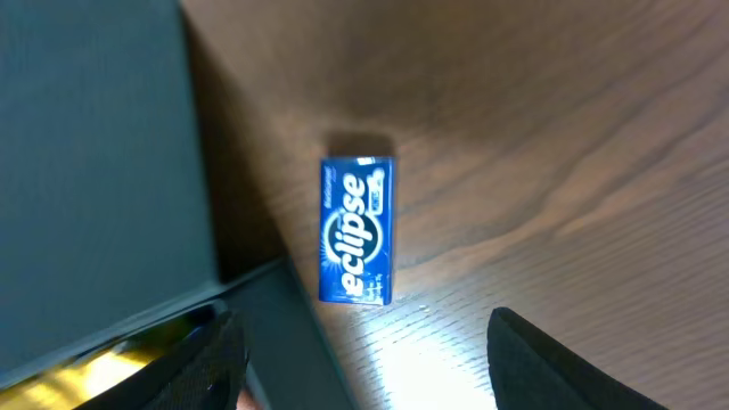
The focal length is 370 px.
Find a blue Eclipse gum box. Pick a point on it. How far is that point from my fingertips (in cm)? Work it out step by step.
Where the fingertips would meet: pixel (360, 339), depth: about 9.5 cm
Blue Eclipse gum box: pixel (358, 177), depth: about 19.1 cm
Forward = object depth - fingertip depth = 19.1 - 9.5 = 9.6 cm
Right of the fingertips: about -0.1 cm
Down from the fingertips: about -4.8 cm
Straight-line distance = sqrt(forward^2 + right^2 + down^2) = sqrt(9.6^2 + (-0.1)^2 + (-4.8)^2) = 10.7 cm
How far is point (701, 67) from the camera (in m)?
0.188
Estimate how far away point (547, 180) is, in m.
0.201
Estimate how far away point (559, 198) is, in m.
0.200
